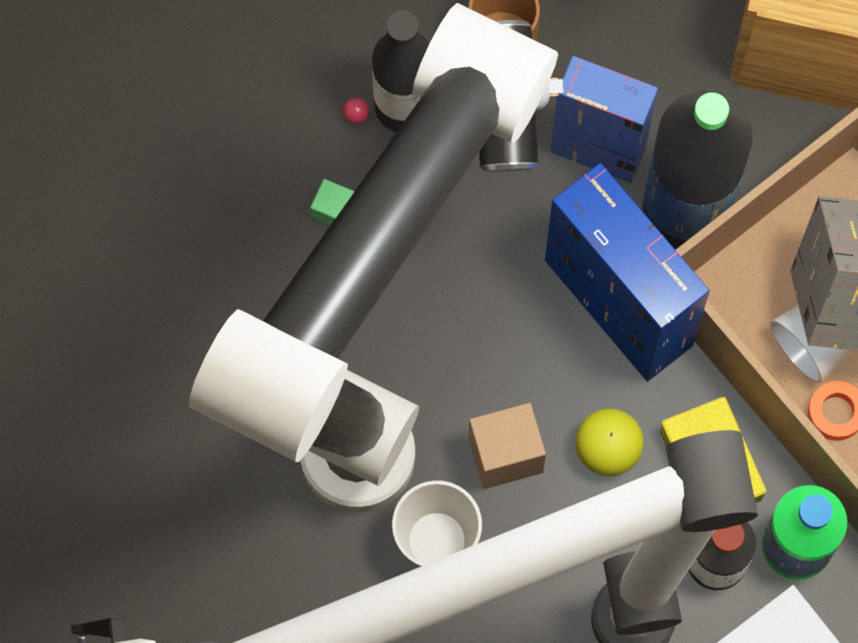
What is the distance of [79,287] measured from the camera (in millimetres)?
3291

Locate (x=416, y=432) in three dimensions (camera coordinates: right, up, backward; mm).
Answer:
(-12, -108, -3253)

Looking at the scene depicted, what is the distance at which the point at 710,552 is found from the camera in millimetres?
3118

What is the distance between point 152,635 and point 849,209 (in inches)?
30.68

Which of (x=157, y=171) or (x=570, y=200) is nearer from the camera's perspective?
(x=570, y=200)

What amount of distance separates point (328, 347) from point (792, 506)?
710mm

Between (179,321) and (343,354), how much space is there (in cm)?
16.5

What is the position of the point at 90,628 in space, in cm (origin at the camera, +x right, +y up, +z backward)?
(-29.5, -26.8, -290.3)

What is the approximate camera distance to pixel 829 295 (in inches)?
121.74

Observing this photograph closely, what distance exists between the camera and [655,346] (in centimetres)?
313.3

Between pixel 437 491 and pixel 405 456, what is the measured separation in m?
0.057

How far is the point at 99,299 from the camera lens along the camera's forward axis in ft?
10.787

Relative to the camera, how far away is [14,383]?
3.266 meters

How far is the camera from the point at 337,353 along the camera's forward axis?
2.558 m

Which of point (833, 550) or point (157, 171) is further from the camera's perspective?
point (157, 171)

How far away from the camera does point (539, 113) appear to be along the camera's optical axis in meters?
3.338

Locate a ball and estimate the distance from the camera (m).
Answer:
(355, 110), 3.312 m

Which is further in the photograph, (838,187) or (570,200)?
(838,187)
